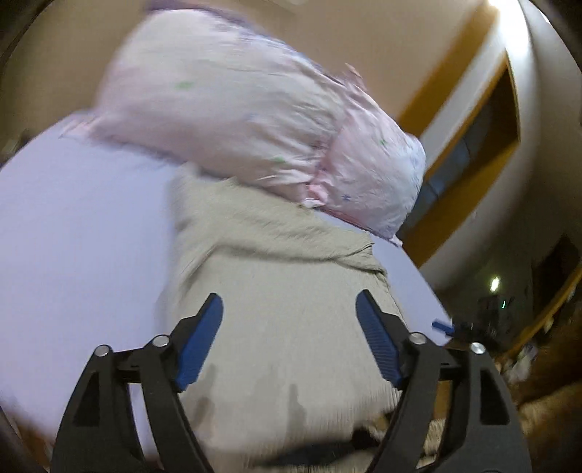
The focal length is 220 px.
<question>The point at (x=358, y=131) further away than the pink floral pillows at (x=236, y=120)? Write 1 for yes and 0 for no.</question>
<answer>1</answer>
<question>Quick one: depth of the point at (x=204, y=130) (meters)? A rough figure will do. Number only.</question>
<answer>0.35</answer>
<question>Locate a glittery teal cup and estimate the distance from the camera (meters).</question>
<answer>glittery teal cup not found</answer>
